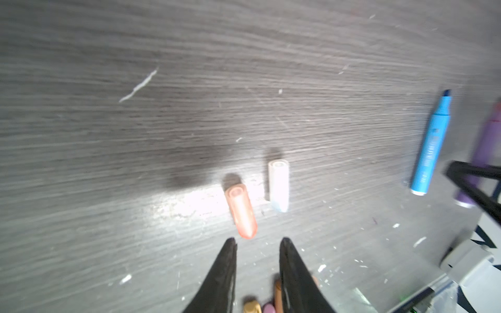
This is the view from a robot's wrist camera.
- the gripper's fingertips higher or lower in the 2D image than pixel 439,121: lower
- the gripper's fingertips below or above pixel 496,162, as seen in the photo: below
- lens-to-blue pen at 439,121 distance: 19.9 centimetres
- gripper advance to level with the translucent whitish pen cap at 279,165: 4.8 centimetres
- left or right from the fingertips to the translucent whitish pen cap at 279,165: right
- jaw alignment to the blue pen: right: 21.0 centimetres, up: 2.5 centimetres
